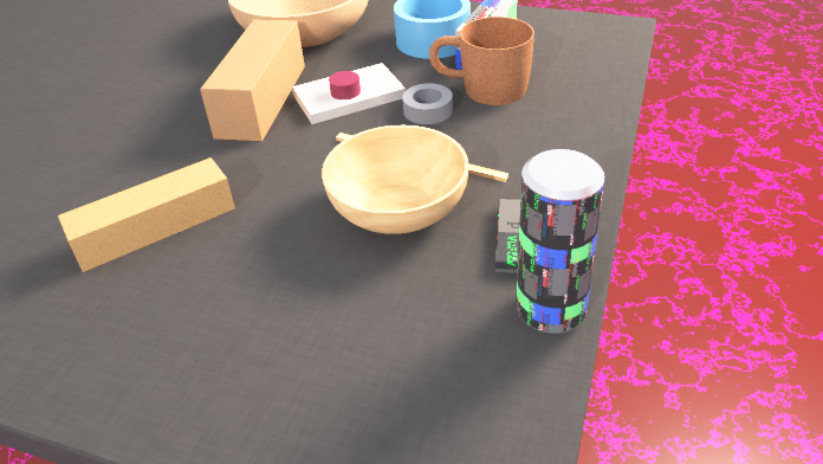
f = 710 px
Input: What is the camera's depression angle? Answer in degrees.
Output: 42
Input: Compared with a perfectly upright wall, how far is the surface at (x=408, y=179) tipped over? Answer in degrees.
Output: 56
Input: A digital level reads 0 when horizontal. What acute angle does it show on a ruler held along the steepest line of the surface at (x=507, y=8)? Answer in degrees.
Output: 90
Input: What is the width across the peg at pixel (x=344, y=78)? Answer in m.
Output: 0.034
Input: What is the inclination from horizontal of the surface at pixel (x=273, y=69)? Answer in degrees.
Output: 89
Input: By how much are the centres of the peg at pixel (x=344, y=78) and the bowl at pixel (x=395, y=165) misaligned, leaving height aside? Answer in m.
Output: 0.200
